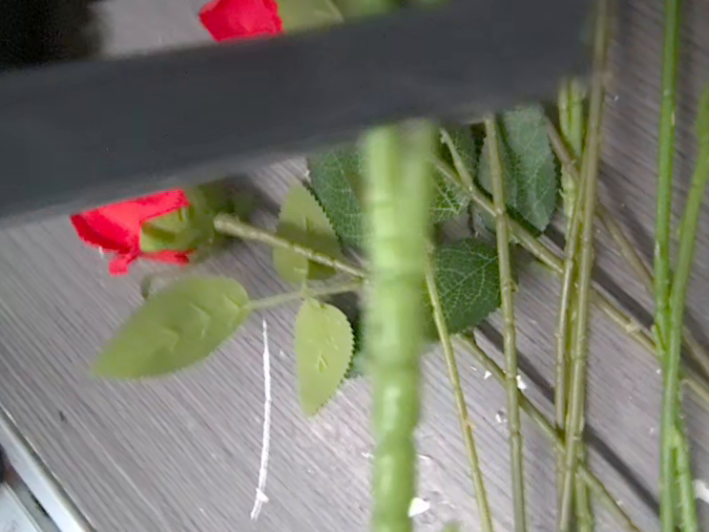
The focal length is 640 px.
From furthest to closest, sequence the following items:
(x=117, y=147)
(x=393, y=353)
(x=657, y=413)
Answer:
(x=657, y=413) > (x=393, y=353) > (x=117, y=147)

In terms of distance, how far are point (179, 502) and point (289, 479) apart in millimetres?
57

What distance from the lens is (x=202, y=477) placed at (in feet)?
0.97

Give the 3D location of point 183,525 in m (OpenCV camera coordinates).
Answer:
(-0.073, 0.108, 0.297)

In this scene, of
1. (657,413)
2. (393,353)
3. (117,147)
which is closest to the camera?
(117,147)

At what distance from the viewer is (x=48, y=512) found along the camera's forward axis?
329 millimetres

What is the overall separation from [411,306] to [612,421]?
0.17 m

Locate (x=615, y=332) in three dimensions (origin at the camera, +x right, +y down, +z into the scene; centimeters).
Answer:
(9.6, 2.3, 22.1)

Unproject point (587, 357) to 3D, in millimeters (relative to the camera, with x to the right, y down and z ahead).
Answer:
(86, 32, 224)

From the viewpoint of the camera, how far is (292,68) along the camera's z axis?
0.207 ft

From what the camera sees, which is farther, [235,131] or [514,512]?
[514,512]

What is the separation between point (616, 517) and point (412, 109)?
0.20 meters

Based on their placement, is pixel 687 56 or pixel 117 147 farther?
pixel 687 56

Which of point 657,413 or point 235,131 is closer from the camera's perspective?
point 235,131

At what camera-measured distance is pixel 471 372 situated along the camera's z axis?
0.800 feet

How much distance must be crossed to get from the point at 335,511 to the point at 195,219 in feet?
0.41

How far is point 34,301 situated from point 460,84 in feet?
1.08

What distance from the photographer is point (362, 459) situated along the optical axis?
26.1 cm

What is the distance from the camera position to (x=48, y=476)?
33.5 cm

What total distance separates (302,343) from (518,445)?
3.84 inches

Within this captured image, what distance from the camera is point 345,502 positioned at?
0.26 m

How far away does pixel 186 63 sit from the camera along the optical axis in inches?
2.39

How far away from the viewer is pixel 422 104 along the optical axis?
0.07 metres
